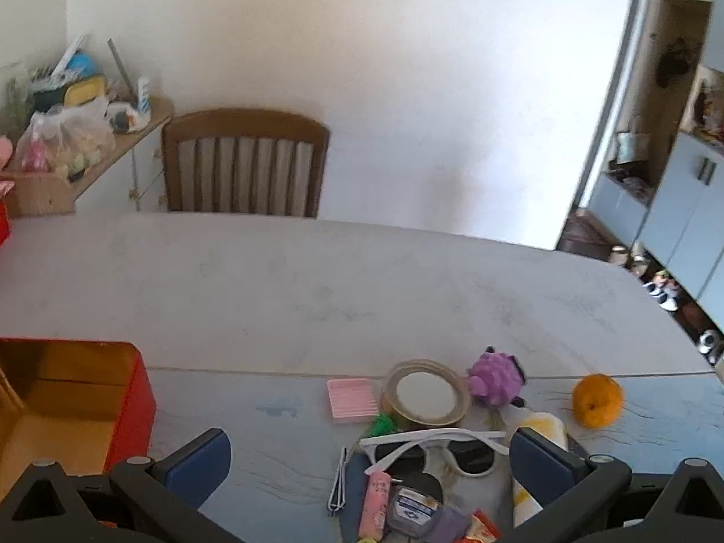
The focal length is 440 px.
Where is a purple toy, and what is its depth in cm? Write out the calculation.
Location: (495, 377)
Edge pixels: (490, 408), (501, 352)
Size in pixels = sqrt((501 - 490)^2 + (408 - 352)^2) = 57 px
Actual size: about 5.0 cm
Distance = focal length * actual size / size in pixels = 440 * 5.0 / 57 = 38.6 cm
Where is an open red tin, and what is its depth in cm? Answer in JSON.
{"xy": [28, 430], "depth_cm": 28.8}
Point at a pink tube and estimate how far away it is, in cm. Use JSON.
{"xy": [376, 508], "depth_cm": 28.6}
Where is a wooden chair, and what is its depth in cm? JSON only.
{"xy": [245, 165], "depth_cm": 109.6}
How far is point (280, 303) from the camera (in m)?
0.462
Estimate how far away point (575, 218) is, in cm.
282.1
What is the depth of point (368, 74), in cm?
102.5
